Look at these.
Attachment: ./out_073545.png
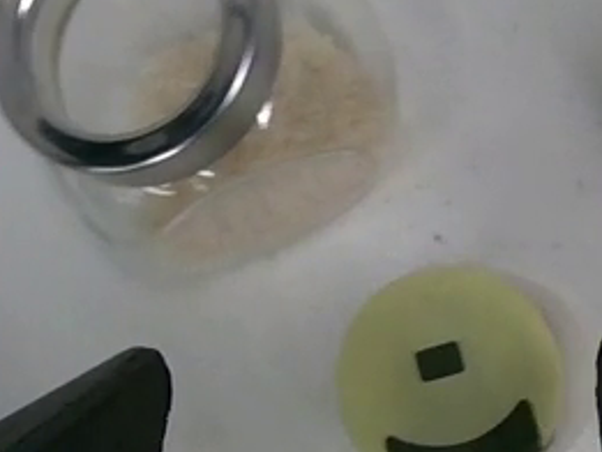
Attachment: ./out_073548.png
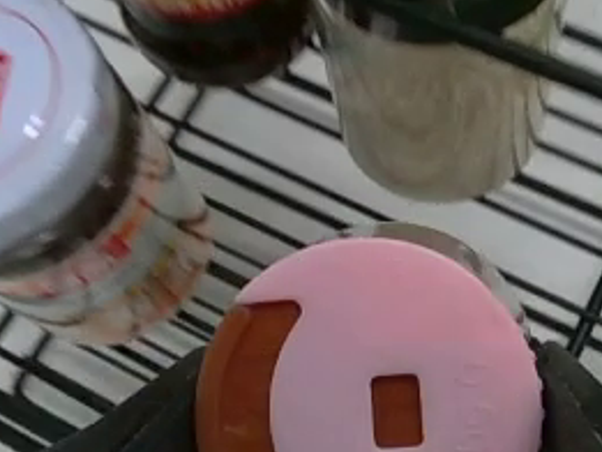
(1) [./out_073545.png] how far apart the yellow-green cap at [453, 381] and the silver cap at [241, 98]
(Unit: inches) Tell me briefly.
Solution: Somewhere around 3 in.
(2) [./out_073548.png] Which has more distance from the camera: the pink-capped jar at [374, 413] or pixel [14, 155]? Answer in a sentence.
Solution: The farther one is pixel [14, 155].
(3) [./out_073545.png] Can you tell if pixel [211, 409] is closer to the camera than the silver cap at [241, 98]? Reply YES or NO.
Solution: NO
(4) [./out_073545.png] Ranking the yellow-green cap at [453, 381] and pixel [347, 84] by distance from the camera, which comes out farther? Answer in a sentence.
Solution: Pixel [347, 84] is the farther one.
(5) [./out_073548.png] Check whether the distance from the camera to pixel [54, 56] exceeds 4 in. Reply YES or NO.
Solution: YES
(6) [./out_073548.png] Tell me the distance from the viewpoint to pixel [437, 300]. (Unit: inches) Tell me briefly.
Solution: 5 in or so.
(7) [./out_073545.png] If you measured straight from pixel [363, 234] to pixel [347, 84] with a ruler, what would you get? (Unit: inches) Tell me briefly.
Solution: 2 in
